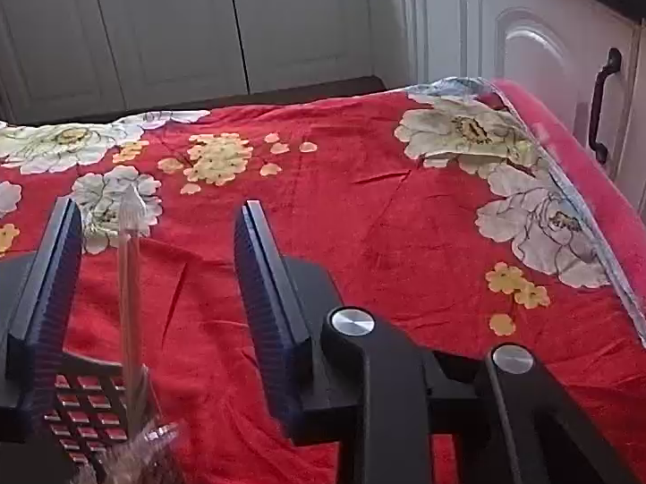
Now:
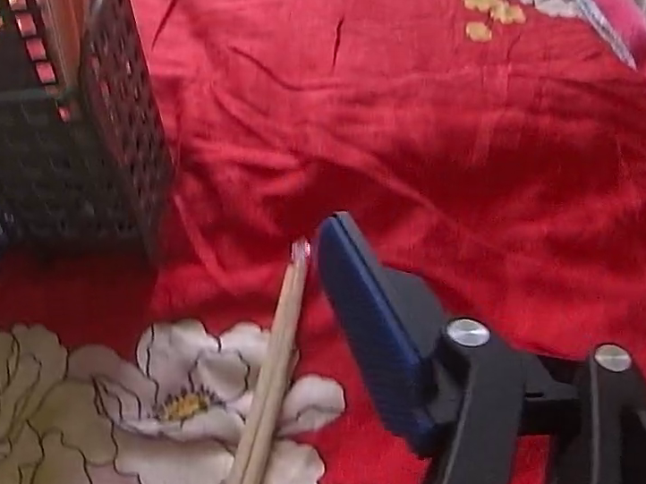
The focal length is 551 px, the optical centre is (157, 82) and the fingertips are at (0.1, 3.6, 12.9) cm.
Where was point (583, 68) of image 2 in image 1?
[606, 367]
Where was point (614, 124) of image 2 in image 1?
[629, 430]
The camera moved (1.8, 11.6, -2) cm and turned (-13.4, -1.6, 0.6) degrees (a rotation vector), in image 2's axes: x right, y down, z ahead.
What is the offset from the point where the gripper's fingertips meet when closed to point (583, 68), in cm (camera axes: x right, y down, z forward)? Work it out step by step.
Same point in image 1: (606, 367)
Lens distortion: too large to triangulate
Depth by eye ≈ 24.0 cm
Right of the camera ≈ 23.9 cm
Down from the camera ≈ -0.8 cm
Offset = (right, down, depth) - fingertips = (23.9, -0.8, 24.0) - (0.1, 3.6, 12.9) = (23.8, -4.4, 11.1) cm
Between the fingers? no
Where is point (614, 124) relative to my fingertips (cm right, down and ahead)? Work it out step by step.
Same point in image 1: (629, 430)
Lens distortion: too large to triangulate
Depth by eye ≈ 20.9 cm
Right of the camera ≈ 23.4 cm
Down from the camera ≈ 2.2 cm
Offset = (right, down, depth) - fingertips = (23.4, 2.2, 20.9) - (0.1, 3.6, 12.9) = (23.3, -1.4, 8.0) cm
Between the fingers? no
